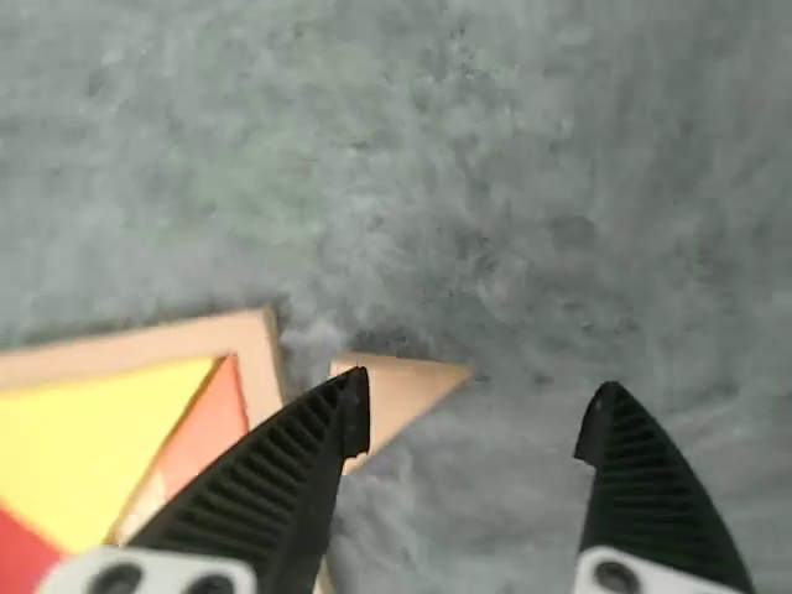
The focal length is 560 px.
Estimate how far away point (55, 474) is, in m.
0.15
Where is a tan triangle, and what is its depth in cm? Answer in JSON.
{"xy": [408, 383], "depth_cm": 14.7}
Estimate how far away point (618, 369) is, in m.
0.14
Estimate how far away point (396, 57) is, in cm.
14.9
